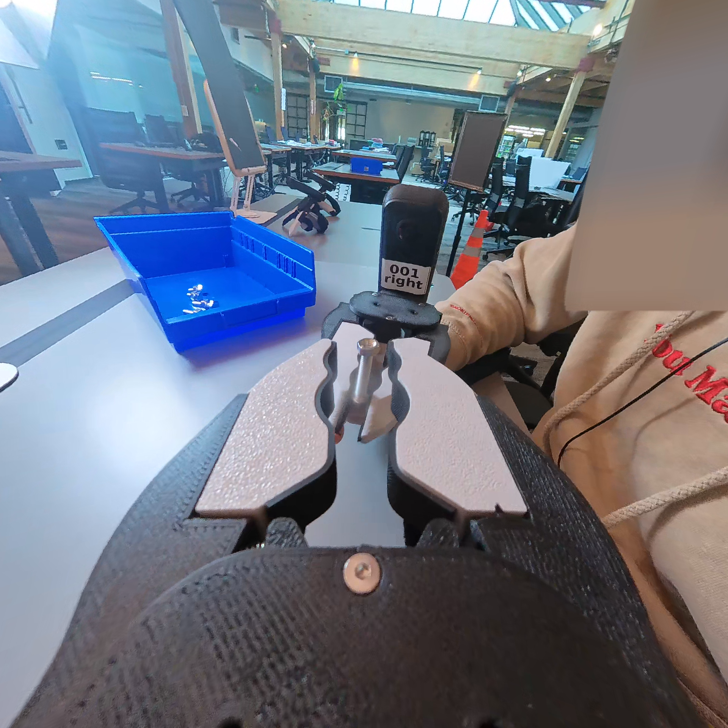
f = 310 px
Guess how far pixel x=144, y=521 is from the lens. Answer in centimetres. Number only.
6.0
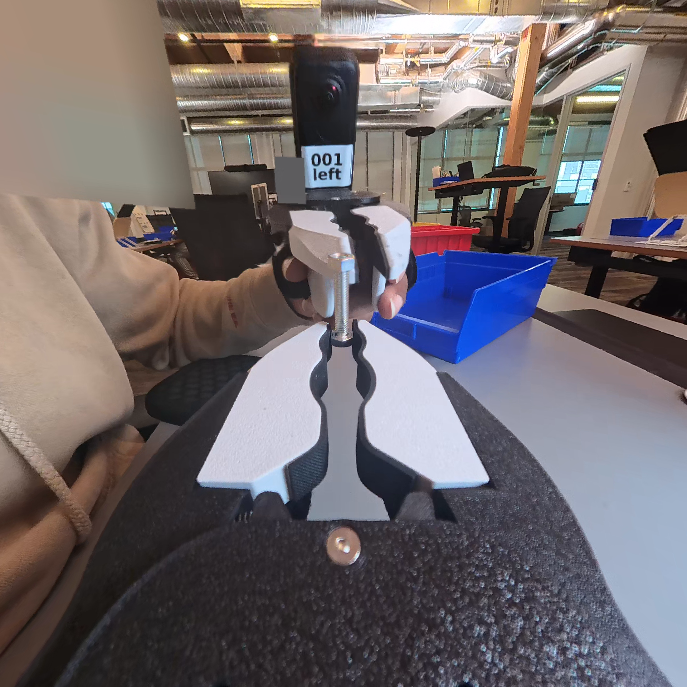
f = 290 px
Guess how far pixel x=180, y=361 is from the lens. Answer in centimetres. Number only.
38.1
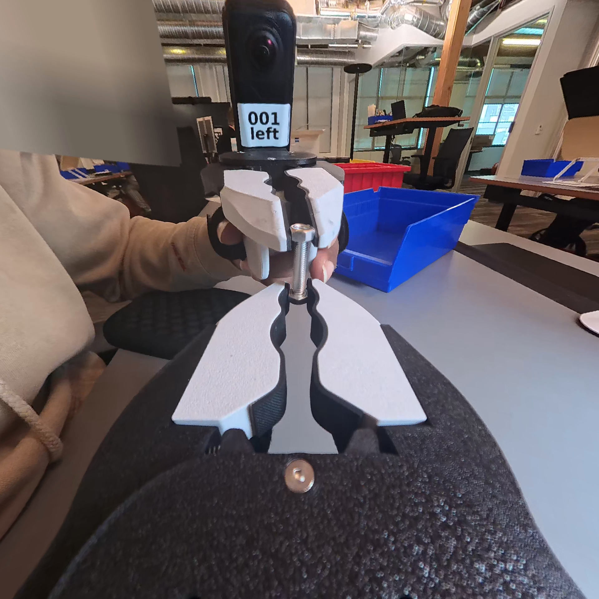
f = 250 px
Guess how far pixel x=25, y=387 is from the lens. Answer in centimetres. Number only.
17.7
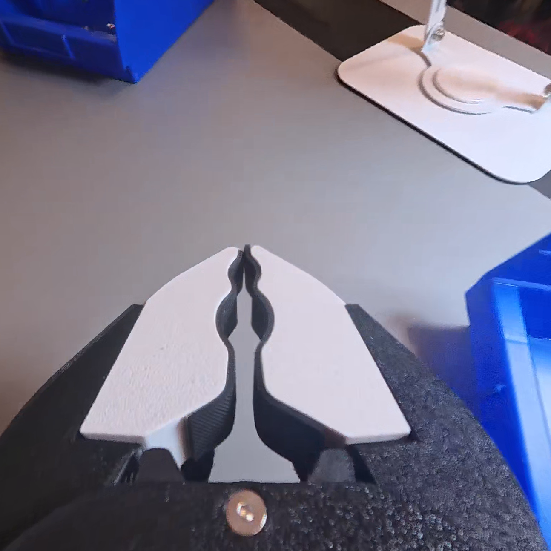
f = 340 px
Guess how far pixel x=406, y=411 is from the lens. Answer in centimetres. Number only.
7.1
